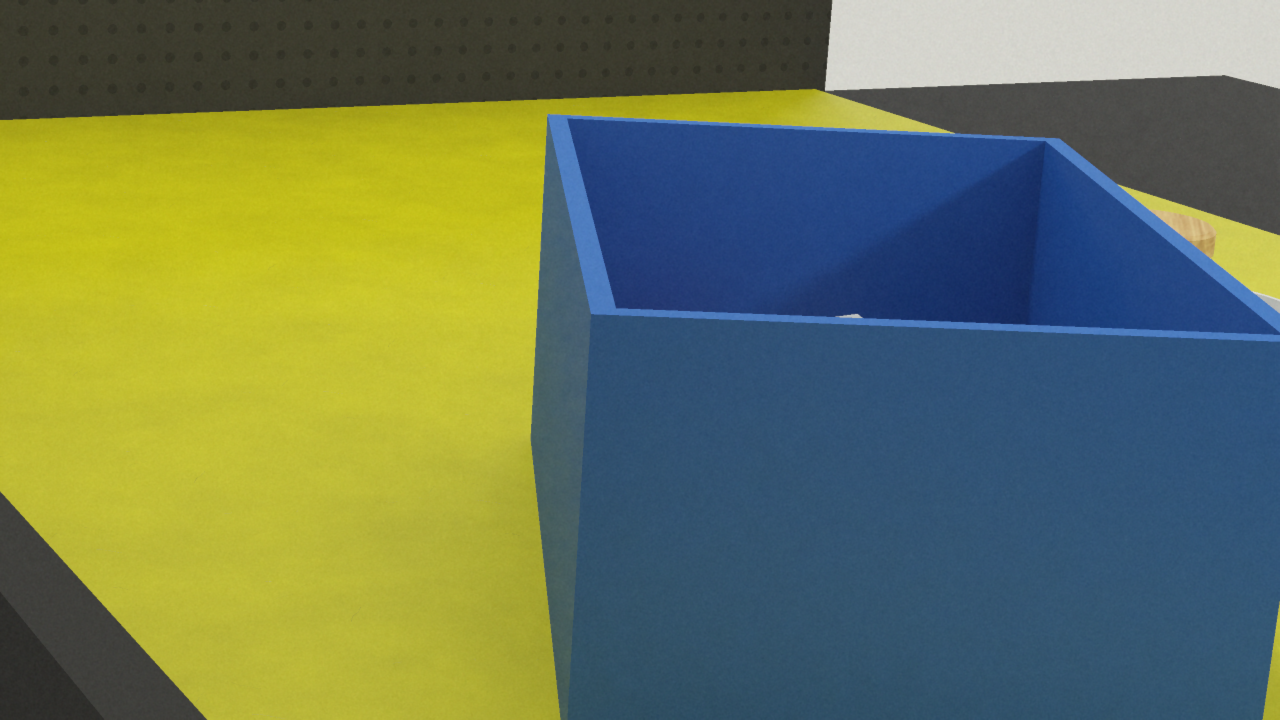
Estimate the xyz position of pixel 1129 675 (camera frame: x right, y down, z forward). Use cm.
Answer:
(18.1, 11.7, 89.5)

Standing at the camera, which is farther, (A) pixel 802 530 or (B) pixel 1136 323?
(B) pixel 1136 323

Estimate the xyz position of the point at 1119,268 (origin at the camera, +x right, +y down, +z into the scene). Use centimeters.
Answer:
(21.4, -4.1, 108.1)

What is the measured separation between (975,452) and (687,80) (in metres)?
1.455

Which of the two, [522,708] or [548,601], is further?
[548,601]

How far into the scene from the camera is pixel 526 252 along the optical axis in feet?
5.388

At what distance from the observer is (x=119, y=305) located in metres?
1.449

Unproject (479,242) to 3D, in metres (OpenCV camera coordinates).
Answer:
(-0.110, -0.081, 1.662)

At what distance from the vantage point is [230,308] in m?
1.458

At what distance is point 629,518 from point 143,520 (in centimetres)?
32.6

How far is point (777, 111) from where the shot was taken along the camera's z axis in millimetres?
2231

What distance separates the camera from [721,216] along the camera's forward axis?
1216mm

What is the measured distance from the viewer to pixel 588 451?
2.804 feet

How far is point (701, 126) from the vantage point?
1.203m

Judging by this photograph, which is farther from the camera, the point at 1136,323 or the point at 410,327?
the point at 410,327

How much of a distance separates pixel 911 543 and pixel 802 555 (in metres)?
0.040

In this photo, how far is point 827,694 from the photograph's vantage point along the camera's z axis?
2.914ft

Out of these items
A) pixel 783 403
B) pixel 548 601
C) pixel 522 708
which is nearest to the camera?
pixel 783 403

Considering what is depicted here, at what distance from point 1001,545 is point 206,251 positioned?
0.837 m

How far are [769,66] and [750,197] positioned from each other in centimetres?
113.6

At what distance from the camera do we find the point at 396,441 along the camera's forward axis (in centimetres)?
123.4

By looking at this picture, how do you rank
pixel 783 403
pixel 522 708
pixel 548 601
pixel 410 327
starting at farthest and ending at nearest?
1. pixel 410 327
2. pixel 548 601
3. pixel 522 708
4. pixel 783 403

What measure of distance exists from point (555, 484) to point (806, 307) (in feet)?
0.860
